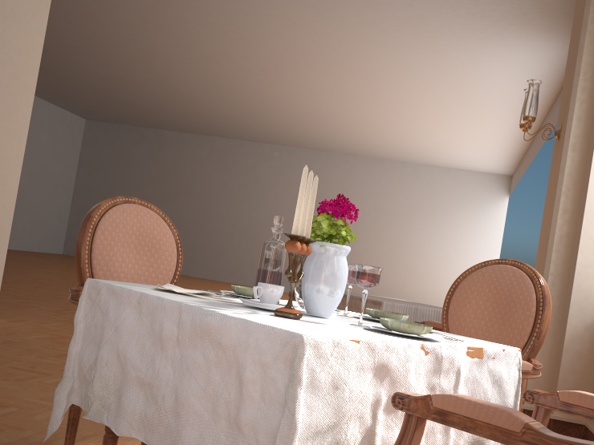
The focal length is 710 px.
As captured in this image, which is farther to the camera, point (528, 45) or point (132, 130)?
point (132, 130)

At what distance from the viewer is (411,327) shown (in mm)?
1486

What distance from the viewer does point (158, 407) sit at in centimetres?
146

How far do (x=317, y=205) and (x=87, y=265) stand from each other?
17275 mm

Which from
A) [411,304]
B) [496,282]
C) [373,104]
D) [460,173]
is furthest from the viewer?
[460,173]

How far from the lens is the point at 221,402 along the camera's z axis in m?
1.33

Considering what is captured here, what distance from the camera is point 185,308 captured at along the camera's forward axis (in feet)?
4.78

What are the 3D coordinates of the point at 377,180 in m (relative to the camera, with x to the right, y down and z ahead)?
(2.18, -1.14, 19.20)

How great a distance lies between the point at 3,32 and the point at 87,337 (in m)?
4.24

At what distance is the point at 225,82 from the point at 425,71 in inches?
172

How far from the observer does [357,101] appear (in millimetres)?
13387

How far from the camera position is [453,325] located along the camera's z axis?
2.44 m

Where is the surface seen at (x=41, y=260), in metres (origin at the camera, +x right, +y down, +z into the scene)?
(-5.44, 0.83, 15.32)

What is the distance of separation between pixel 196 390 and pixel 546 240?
12.0ft

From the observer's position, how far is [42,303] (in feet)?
23.6

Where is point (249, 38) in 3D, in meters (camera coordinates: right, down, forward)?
(-0.71, -2.73, 10.72)

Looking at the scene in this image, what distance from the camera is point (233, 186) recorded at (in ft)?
65.7

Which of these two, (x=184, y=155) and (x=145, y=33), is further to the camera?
(x=184, y=155)

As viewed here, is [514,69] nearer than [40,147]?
Yes

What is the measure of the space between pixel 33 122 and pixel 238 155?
5382mm

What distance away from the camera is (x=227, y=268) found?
65.1ft

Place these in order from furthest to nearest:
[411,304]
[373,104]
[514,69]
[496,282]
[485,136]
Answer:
[485,136] > [373,104] > [514,69] > [411,304] > [496,282]

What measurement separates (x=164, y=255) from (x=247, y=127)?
15.8 m
